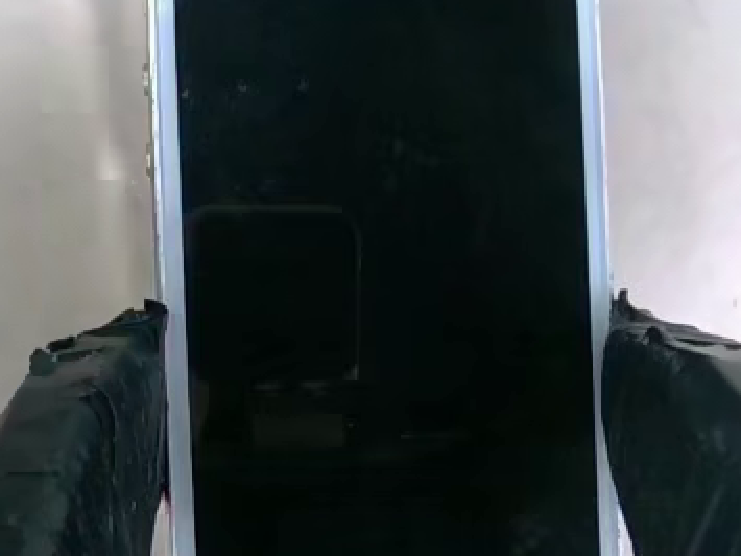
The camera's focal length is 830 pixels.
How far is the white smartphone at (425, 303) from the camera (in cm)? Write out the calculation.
Real size ~ 5.2 cm
Edge pixels: (168, 315), (608, 296)
Size in pixels = sqrt((608 - 168)**2 + (315 - 296)**2) = 440 px
Distance = focal length * real size / size in pixels = 830 * 5.2 / 440 = 9.8 cm
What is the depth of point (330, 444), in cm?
9.4
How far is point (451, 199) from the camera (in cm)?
9.6
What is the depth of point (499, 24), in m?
0.099
